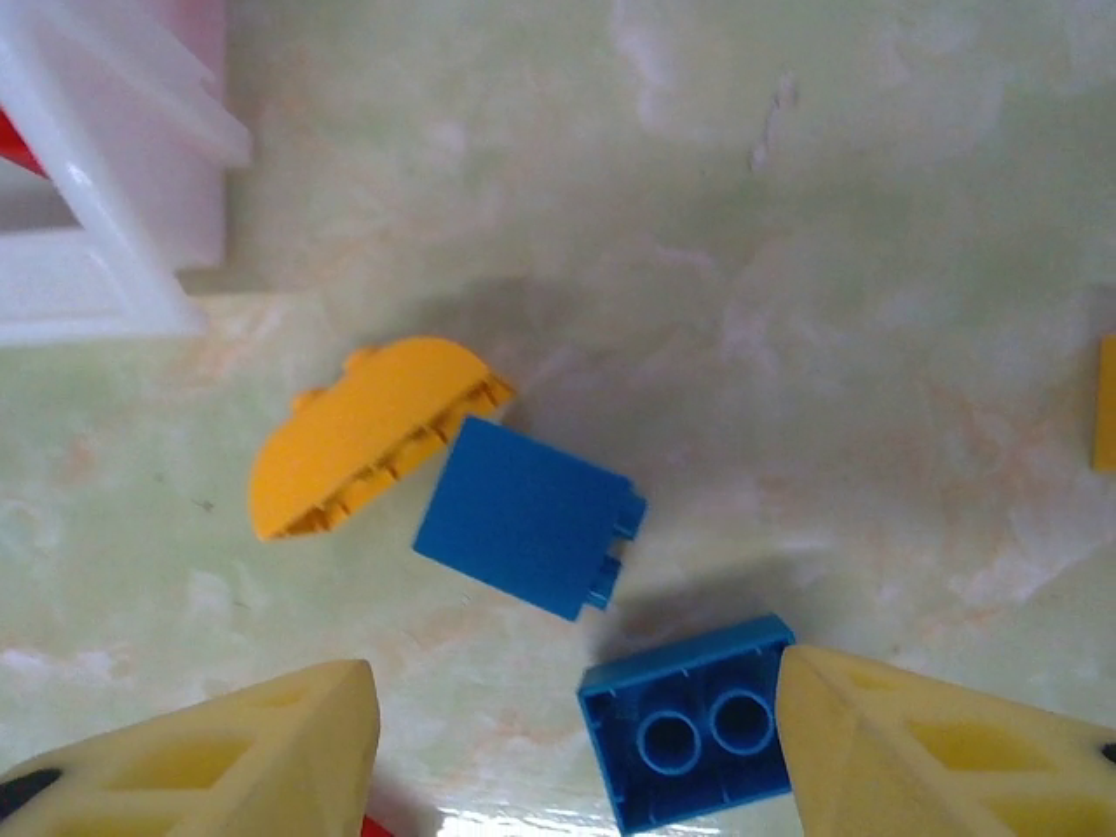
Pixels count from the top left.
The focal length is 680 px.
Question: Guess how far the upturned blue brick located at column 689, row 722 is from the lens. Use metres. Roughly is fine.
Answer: 0.14 metres

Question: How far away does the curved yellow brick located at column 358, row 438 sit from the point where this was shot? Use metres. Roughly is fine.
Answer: 0.15 metres

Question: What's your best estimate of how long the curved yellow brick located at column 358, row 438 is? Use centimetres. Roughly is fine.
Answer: 6 centimetres

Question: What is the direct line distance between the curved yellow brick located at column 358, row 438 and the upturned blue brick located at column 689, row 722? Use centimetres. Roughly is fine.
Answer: 9 centimetres

